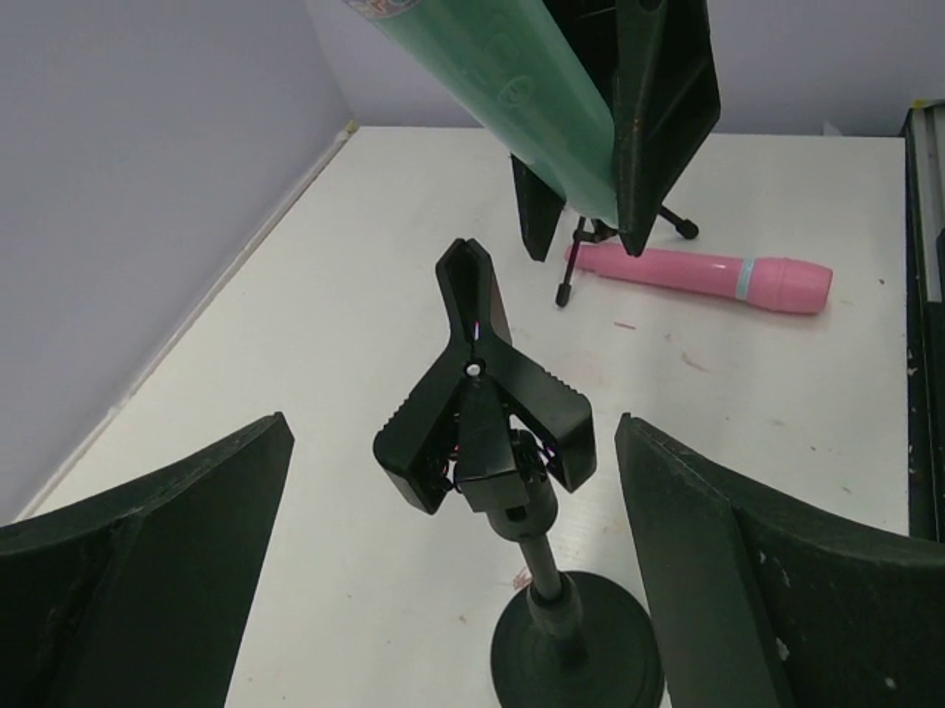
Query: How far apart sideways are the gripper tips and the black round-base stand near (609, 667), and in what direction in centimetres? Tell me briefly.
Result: Roughly 8.9 centimetres right.
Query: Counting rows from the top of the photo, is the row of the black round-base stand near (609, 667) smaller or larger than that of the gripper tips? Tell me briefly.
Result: The row number is larger for the black round-base stand near (609, 667).
